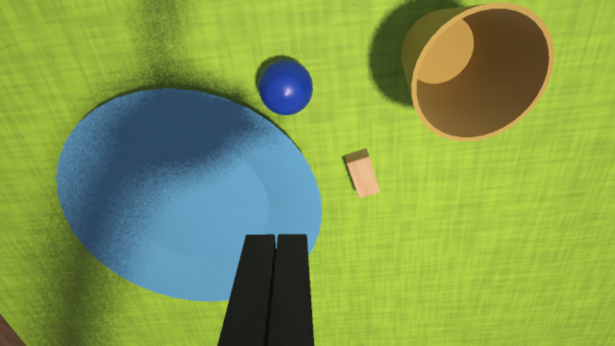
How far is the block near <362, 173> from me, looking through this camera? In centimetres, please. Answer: 32.8 centimeters.
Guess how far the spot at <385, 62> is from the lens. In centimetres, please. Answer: 29.5 centimeters.
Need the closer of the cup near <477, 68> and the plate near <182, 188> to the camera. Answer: The cup.
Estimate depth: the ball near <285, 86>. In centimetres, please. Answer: 26.2 centimeters.
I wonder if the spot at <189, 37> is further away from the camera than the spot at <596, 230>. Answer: Nope.
